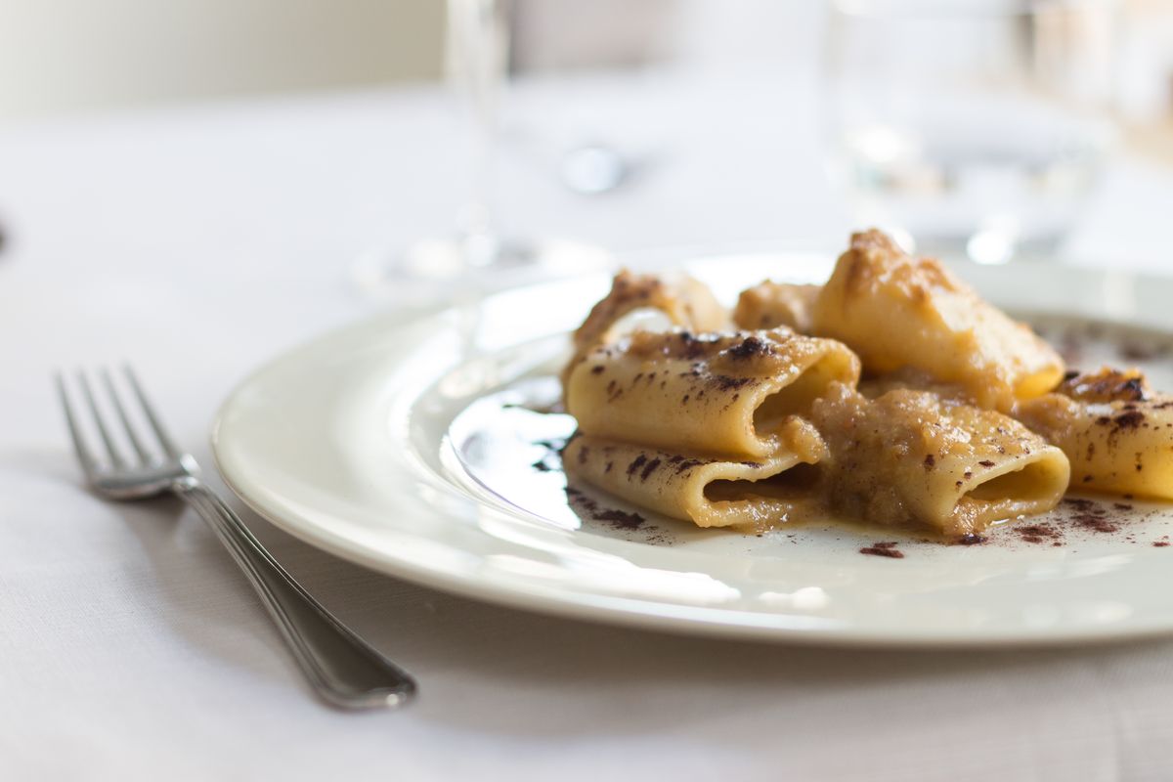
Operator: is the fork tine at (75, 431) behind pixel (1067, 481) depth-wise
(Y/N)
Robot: Y.
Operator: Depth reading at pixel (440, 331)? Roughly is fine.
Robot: Roughly 58 cm from the viewpoint.
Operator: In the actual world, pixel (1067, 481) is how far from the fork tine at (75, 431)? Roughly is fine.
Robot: ~26 cm
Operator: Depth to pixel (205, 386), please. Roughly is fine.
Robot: 62 cm from the camera.
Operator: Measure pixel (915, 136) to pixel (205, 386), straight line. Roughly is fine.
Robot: Approximately 27 cm.
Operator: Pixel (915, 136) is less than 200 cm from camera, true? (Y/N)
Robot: Y.
